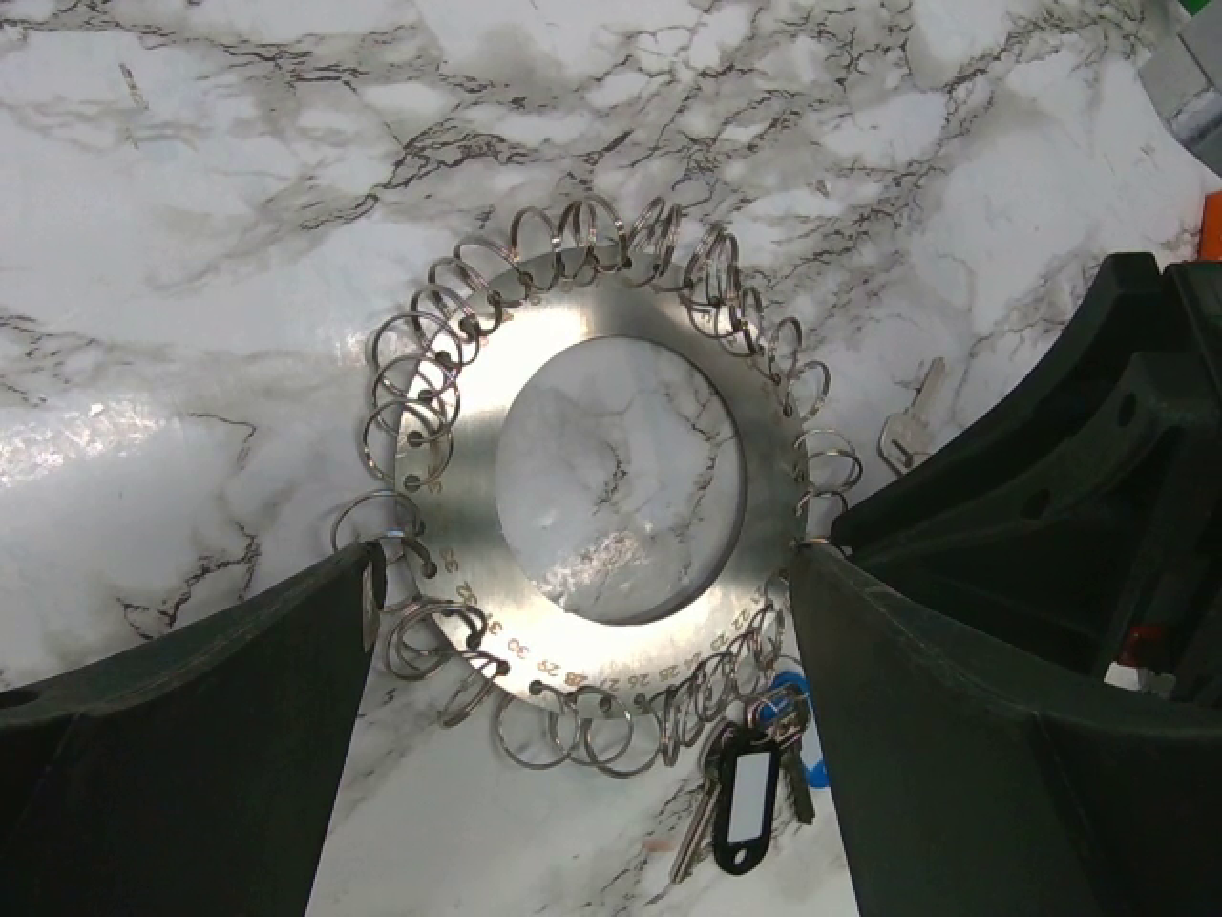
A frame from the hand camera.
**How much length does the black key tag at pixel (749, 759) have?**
48 mm

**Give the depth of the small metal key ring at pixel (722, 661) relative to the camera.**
245 mm

